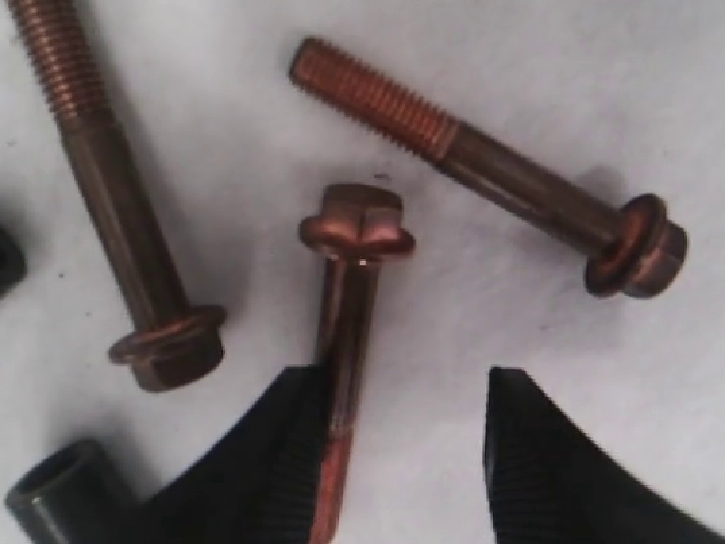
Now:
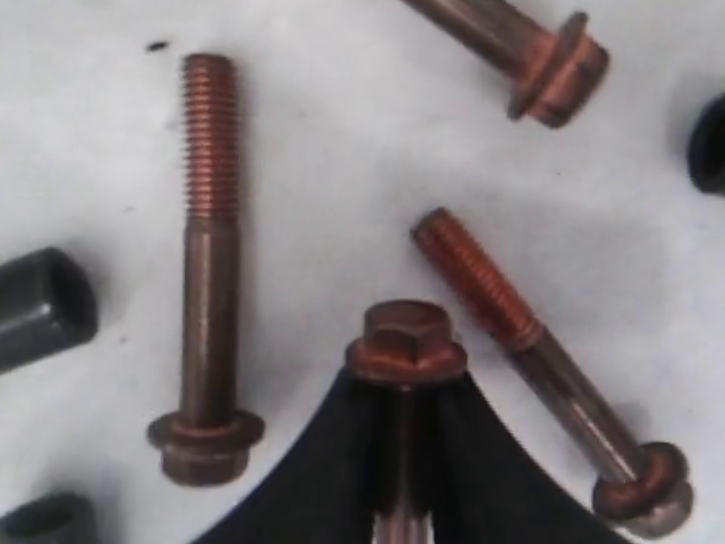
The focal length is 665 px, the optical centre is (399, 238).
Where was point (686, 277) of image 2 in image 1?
[611, 9]
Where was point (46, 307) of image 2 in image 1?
out of view
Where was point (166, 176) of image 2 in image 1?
[27, 95]
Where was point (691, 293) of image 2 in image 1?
[623, 25]
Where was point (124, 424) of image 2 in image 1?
[102, 357]
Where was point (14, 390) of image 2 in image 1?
out of view
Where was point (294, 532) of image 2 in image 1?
on the gripper
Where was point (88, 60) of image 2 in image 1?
out of view
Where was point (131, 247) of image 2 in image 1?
[28, 182]
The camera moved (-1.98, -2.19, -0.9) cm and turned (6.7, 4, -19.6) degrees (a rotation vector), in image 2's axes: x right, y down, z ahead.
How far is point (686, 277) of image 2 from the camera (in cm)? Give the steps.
In image 1: (611, 9)
Lens distortion: small
With the camera's turn undone = (611, 9) rotated by (-6.7, -4, 19.6) degrees = (605, 167)
Shift in y = 167 − 277 = -110 px
Pixels from centre = 167 − 238 = -71 px
Depth = (focal length × move down − pixels from centre × move ahead) / shift = (665 × (-2.19) − (-71) × (-0.9)) / (-110) = (-1456.35 − 63.9) / (-110) = -1520.25 / (-110) = 13.8 cm
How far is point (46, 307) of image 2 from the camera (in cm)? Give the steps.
In image 1: out of view, so can't triangulate
Depth ≈ 11.0 cm
